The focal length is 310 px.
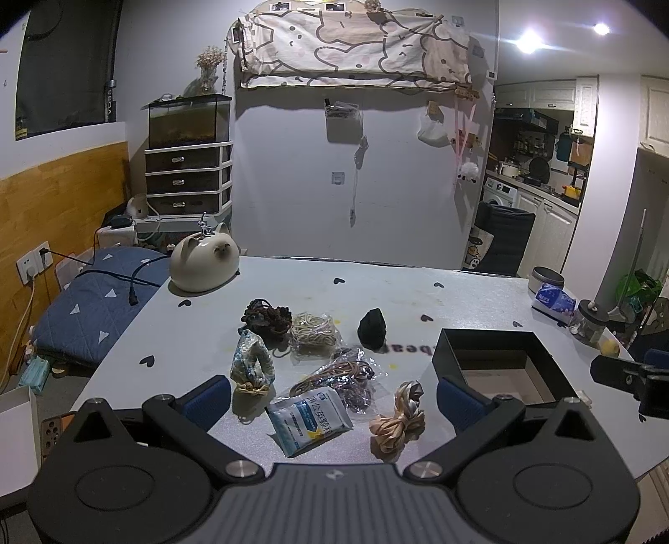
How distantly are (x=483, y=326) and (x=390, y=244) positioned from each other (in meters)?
0.872

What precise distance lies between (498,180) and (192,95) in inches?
114.08

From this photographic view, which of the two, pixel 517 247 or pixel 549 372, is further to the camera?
pixel 517 247

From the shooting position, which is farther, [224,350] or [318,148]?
[318,148]

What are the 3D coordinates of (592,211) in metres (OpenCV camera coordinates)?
(1.733, -0.629, 1.484)

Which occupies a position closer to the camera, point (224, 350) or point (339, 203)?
point (224, 350)

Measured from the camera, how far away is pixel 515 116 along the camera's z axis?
2310mm

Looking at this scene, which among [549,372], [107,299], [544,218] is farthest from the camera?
[544,218]

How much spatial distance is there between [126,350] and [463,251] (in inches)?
57.24

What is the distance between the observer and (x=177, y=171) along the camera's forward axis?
1008 mm

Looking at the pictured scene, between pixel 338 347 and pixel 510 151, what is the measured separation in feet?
11.893

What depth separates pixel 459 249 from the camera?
4.732 feet

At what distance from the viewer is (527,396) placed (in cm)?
44.3

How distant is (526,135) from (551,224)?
1482mm

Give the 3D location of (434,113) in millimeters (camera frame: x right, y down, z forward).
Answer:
(428, -817, 1094)

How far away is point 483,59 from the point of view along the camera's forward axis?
0.929 m

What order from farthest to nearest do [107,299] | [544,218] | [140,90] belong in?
[544,218]
[140,90]
[107,299]

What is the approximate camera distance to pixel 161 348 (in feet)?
1.572

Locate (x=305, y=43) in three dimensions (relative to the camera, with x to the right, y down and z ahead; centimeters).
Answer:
(-11.5, -104.6, 91.6)

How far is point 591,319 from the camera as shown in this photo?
1.816 feet

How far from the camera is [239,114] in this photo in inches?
43.32

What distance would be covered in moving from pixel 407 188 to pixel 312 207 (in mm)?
432

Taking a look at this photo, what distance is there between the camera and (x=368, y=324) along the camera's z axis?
0.525 meters
